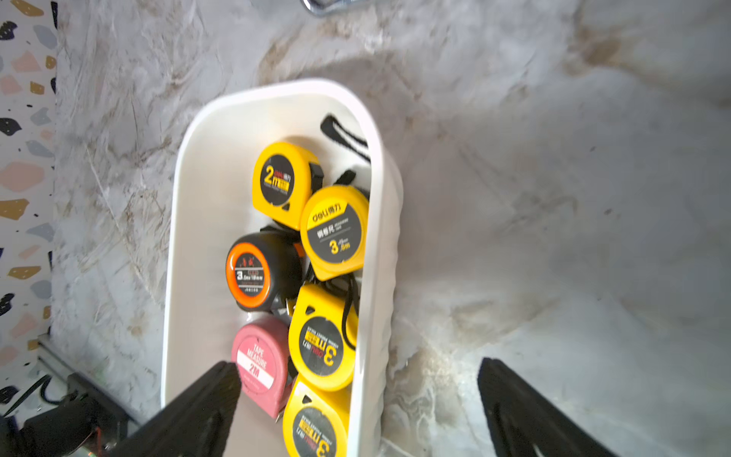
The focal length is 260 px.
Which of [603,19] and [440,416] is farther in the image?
[440,416]

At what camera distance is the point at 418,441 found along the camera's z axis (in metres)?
0.167

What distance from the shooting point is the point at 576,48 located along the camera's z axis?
0.429ft

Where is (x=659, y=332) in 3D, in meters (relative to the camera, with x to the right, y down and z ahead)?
(0.136, 0.045, 0.116)

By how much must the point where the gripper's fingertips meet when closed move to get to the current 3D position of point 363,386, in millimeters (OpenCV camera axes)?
(1, 19, 25)

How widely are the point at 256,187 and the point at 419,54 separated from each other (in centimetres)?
14.5

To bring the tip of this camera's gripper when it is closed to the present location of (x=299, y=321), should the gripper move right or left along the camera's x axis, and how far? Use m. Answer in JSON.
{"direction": "left", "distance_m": 0.043}

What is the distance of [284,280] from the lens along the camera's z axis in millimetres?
185

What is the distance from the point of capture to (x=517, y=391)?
0.254ft

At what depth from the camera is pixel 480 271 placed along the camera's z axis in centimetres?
15.0

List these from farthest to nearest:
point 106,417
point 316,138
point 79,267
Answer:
point 79,267, point 106,417, point 316,138

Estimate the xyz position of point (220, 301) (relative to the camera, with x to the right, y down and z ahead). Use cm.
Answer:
(-12.2, 6.0, 22.4)

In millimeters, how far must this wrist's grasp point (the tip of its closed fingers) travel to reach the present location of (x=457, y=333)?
85

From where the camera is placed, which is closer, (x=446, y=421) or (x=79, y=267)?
(x=446, y=421)

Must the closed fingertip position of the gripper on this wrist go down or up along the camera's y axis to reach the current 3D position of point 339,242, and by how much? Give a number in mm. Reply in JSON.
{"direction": "up", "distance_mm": 41}

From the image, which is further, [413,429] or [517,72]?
[413,429]

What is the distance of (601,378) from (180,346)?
27.3cm

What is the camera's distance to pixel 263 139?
0.200 metres

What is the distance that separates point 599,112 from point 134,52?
1.708ft

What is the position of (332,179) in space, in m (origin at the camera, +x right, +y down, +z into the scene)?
(-0.021, -0.034, 0.200)

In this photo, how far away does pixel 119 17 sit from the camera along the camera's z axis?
1.251ft

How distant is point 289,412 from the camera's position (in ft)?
0.596

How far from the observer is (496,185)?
147 millimetres

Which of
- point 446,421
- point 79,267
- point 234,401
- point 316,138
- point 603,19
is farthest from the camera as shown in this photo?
point 79,267

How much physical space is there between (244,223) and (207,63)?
0.182 m

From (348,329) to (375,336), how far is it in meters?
0.035

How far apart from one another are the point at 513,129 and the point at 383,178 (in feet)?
0.282
